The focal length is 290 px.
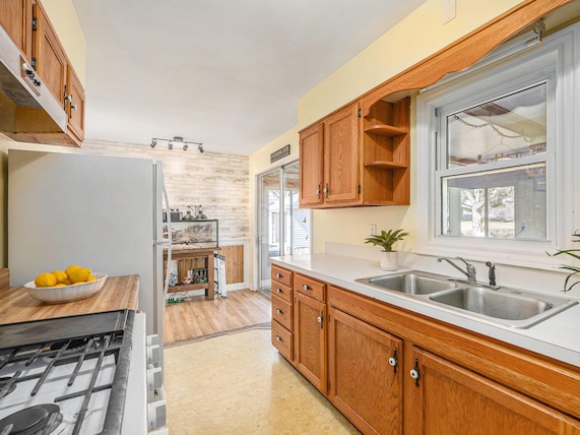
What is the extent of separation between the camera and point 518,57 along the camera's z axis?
148 cm

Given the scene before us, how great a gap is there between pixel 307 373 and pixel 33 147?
308cm

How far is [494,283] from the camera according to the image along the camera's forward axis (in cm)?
149

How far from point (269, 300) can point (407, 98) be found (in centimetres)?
352

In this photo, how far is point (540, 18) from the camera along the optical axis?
1227 millimetres

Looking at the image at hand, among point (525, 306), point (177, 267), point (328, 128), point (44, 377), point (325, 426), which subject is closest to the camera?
point (44, 377)

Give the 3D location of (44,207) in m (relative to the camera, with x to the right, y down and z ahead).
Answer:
(-1.51, -0.06, 1.86)

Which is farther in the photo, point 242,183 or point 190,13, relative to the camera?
point 242,183

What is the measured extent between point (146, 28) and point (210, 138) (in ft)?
8.26

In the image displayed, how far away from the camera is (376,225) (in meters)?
2.39

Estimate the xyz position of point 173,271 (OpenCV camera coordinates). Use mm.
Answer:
(-1851, 865, 4707)

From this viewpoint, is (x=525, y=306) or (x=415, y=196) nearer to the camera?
(x=525, y=306)

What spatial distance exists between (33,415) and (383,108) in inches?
91.6

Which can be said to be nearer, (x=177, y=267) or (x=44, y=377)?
(x=44, y=377)

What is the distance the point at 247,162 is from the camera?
18.4 ft

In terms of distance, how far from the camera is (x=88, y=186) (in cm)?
196

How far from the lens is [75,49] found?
6.43 ft

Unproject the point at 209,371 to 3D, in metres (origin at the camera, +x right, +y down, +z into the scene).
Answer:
(-0.68, 1.31, 2.50)

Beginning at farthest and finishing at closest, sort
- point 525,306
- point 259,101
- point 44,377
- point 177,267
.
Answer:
1. point 177,267
2. point 259,101
3. point 525,306
4. point 44,377

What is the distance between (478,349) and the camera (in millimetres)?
1038

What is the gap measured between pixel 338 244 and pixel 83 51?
2546 millimetres

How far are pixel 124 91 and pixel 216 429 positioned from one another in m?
3.06

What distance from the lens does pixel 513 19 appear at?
1.30m
